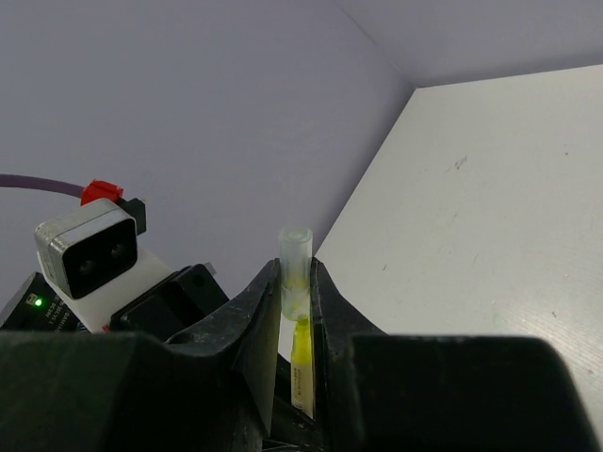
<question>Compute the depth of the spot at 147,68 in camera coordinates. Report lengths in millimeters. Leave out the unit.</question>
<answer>644</answer>
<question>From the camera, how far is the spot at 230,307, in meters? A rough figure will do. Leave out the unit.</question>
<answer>0.10</answer>
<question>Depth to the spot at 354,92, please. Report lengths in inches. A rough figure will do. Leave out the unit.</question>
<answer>32</answer>
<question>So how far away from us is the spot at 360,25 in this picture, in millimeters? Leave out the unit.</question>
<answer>778</answer>
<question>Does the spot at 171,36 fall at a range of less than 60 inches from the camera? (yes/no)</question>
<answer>yes</answer>
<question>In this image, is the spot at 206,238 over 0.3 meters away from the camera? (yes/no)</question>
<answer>yes</answer>
